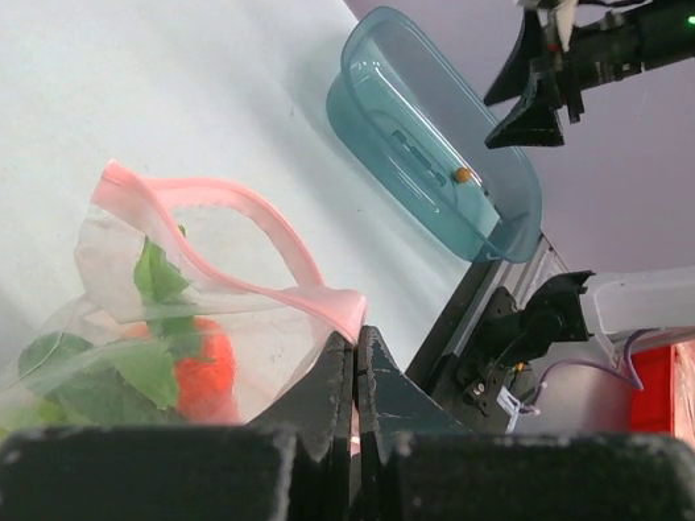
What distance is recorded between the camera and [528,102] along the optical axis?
1.612 feet

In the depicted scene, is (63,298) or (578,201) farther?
(578,201)

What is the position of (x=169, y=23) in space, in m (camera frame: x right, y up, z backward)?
(-0.181, 0.242, -0.534)

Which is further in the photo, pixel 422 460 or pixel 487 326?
pixel 487 326

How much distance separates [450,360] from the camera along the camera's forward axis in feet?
1.980

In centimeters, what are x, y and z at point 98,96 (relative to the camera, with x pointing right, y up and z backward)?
(-21.4, 14.0, -44.9)

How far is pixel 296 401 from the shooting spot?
0.298 feet

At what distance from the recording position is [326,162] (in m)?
0.607

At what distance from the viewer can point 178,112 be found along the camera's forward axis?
49.9cm

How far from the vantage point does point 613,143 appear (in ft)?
2.507

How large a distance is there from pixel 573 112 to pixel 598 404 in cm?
50.8

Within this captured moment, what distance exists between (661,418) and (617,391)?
0.265 ft

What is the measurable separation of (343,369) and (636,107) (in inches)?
30.69

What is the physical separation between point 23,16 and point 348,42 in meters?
0.320

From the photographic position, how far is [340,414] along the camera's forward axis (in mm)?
86

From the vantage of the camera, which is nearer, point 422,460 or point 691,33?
point 422,460

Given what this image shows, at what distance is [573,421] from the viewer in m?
0.729

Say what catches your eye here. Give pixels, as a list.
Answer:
- pink zipper (267, 242)
